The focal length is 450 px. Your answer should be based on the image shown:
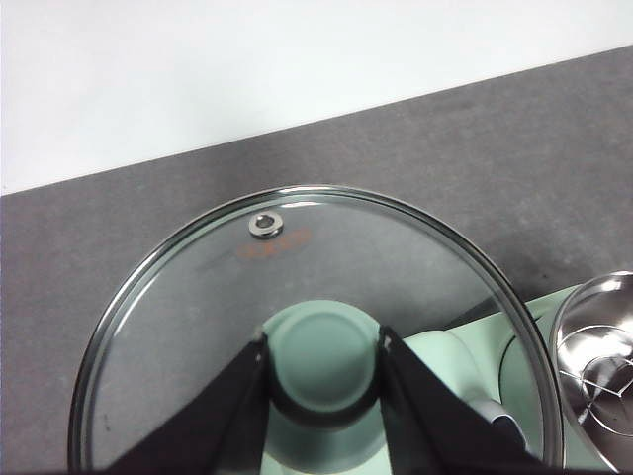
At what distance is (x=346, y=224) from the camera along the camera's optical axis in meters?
0.176

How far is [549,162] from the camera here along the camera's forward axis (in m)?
0.565

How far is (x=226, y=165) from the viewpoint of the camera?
1.778 feet

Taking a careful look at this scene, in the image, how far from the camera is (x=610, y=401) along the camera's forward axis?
342 mm

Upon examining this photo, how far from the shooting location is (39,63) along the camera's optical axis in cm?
39.6

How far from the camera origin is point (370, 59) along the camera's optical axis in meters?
0.528

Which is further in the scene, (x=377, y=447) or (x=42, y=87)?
(x=42, y=87)

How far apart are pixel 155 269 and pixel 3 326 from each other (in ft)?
1.229

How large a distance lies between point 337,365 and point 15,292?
46.6 cm

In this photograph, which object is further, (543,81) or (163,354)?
(543,81)

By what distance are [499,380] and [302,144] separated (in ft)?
1.138

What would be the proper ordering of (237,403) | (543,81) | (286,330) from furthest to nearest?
(543,81) → (286,330) → (237,403)

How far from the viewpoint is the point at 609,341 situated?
35.9 cm

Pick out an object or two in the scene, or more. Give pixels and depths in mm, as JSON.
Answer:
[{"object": "lid", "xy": [297, 327], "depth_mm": 113}]

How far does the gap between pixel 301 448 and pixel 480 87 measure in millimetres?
614

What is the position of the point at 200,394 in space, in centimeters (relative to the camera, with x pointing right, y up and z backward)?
(-2.4, -3.1, -8.8)

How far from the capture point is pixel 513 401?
370 millimetres

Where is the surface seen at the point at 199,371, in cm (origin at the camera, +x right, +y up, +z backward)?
(-5.0, -5.4, -18.2)
